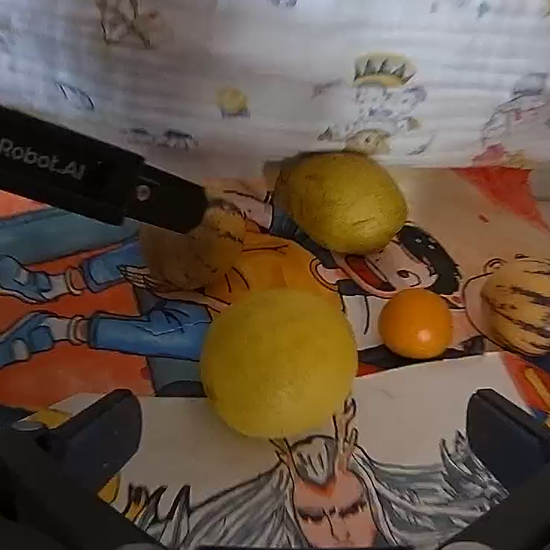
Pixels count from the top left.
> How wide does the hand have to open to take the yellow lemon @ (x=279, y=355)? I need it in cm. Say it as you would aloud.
six centimetres
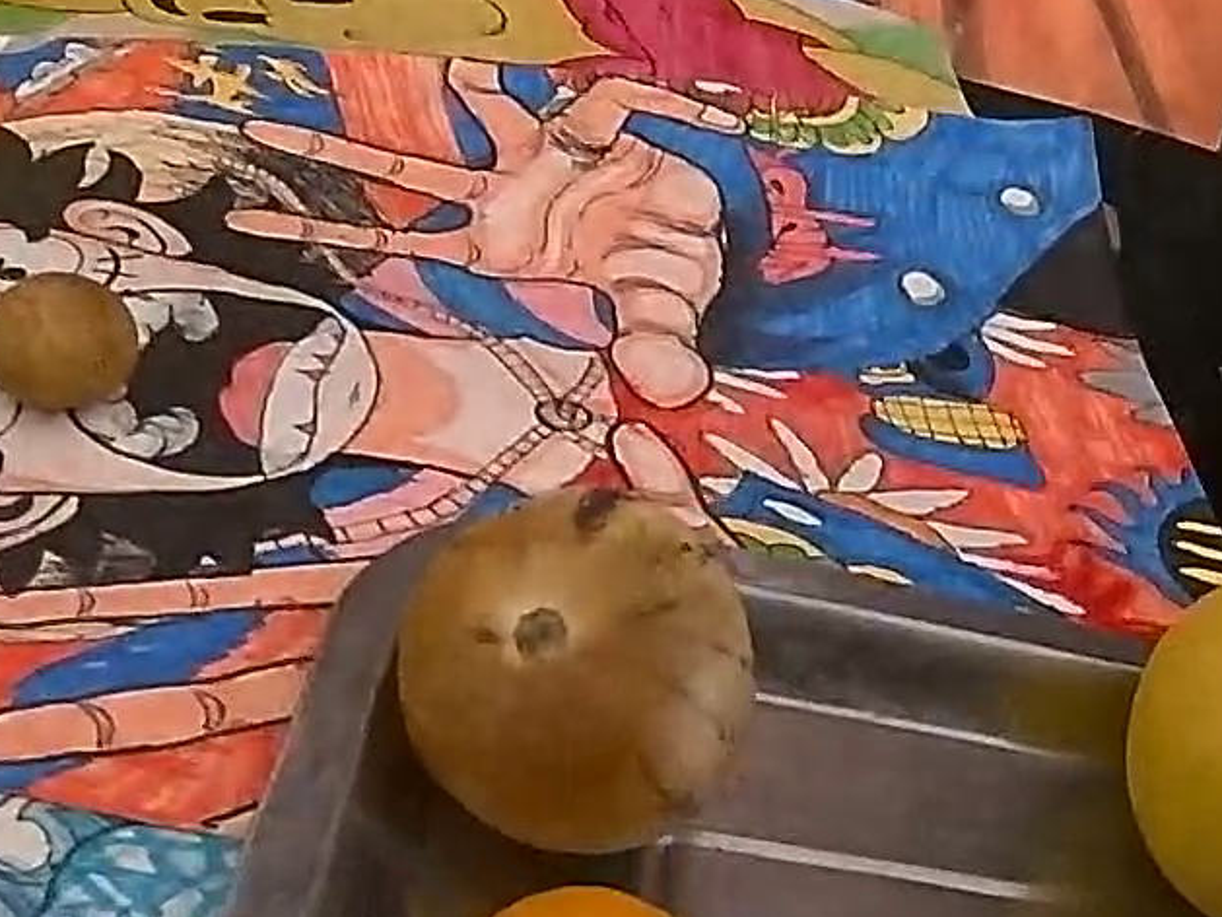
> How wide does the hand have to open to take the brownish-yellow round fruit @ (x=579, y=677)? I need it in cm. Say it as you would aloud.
five centimetres
